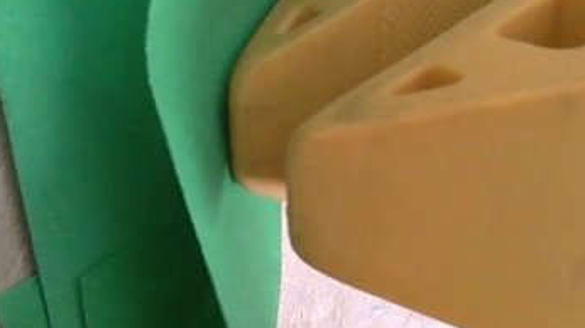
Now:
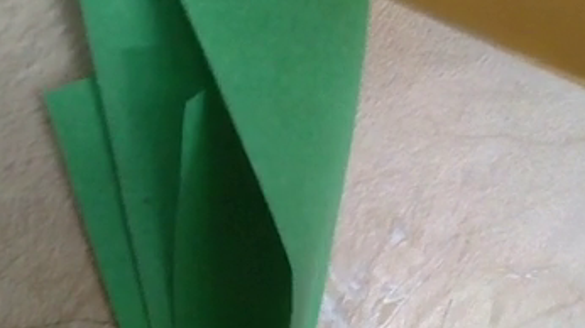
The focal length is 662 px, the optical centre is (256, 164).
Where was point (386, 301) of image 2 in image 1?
out of view
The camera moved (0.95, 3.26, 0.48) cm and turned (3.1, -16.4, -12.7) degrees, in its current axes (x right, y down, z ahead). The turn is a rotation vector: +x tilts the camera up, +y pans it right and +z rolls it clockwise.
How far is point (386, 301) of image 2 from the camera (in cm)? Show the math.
Same point in image 1: out of view, so can't triangulate
Depth by eye ≈ 11.6 cm
